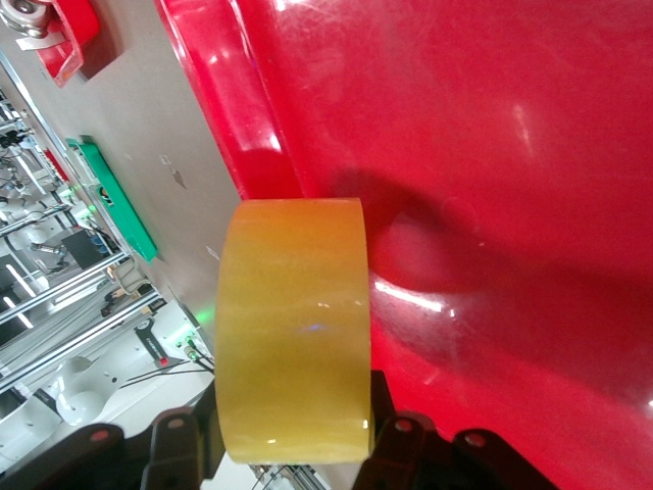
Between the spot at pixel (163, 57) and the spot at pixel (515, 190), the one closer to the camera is the spot at pixel (515, 190).
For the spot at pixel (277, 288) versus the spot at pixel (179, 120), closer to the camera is the spot at pixel (277, 288).
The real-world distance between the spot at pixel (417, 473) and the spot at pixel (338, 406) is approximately 0.030 m.
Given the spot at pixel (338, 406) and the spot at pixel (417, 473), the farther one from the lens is the spot at pixel (338, 406).
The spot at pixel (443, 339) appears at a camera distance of 0.205 m.
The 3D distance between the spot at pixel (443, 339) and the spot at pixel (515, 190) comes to 0.103 m.
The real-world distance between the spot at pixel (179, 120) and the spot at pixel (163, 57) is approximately 0.060 m.
